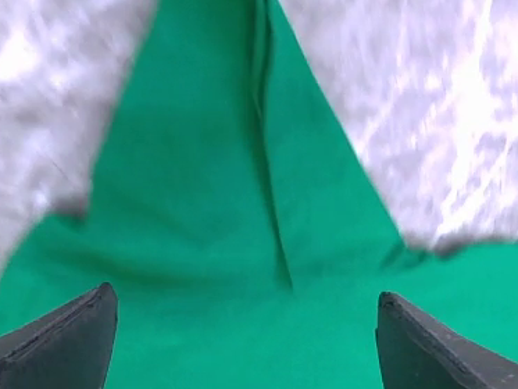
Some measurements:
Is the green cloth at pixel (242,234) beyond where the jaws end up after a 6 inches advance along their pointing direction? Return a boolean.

false

